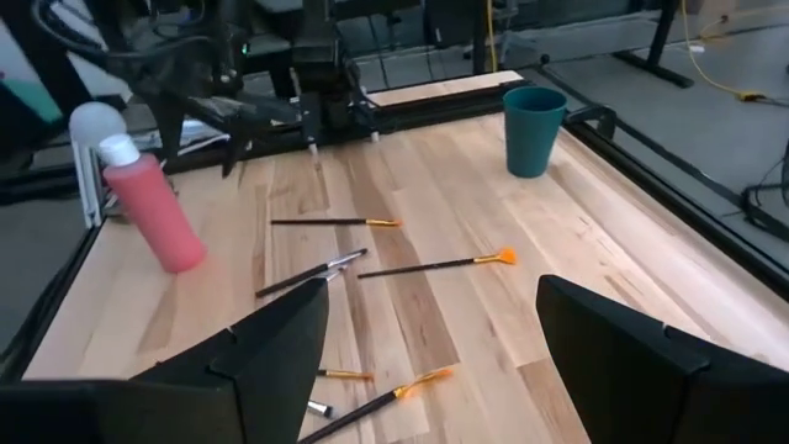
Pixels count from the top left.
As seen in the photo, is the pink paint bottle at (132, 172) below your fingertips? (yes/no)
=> No.
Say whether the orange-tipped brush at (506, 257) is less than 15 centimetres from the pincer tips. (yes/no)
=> no
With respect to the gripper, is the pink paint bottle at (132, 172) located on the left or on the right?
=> It's left for the pink paint bottle at (132, 172).
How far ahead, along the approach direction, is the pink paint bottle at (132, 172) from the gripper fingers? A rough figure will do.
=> Roughly 29 centimetres ahead of the tips.
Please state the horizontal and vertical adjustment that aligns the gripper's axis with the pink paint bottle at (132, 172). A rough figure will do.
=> Move the gripper 28 centimetres left and 4 centimetres down.
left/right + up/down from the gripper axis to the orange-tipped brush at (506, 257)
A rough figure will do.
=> Shift 11 centimetres right and 14 centimetres down.
